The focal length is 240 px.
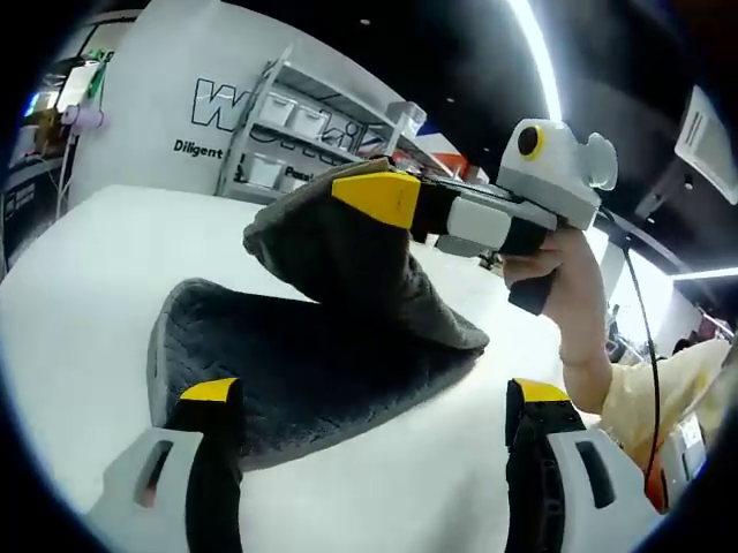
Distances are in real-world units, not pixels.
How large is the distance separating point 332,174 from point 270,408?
15.2cm

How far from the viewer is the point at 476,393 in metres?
0.247

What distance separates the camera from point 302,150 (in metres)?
2.423

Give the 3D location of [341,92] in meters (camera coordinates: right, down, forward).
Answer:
(-0.295, -1.729, 1.808)

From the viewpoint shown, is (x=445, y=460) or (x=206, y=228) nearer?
(x=445, y=460)

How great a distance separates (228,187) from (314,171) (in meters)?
1.274

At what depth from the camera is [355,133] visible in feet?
9.052

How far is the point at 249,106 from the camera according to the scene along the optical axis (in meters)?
1.693

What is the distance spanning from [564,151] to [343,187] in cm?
13.7

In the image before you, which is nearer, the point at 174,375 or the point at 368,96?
the point at 174,375

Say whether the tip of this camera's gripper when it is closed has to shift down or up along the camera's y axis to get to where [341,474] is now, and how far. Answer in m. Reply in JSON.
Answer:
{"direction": "down", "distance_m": 0.073}

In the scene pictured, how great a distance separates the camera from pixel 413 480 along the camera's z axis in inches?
4.81

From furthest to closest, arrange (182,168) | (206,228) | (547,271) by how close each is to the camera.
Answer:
1. (182,168)
2. (206,228)
3. (547,271)

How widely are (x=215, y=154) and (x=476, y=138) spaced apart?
4111mm

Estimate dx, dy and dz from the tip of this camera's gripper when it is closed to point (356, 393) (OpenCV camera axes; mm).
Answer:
(-11, 43, 57)

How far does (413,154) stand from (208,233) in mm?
3545

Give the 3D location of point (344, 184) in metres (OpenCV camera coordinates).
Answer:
(-0.015, -0.047, 0.118)

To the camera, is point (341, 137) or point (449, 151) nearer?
point (341, 137)

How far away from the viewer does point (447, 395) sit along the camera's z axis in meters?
0.230

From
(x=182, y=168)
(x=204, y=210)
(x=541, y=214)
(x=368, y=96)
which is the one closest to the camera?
(x=541, y=214)

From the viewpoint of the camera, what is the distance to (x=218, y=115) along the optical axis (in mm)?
1600

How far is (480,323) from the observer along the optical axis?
49.7 cm

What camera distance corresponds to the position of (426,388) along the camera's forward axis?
0.745ft

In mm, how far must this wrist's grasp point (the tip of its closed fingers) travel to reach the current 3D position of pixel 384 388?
88

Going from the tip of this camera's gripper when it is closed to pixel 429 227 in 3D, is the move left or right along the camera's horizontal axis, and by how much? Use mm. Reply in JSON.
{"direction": "right", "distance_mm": 31}

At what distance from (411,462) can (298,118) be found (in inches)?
87.67

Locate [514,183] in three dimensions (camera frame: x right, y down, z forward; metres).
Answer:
(0.101, -0.067, 0.145)
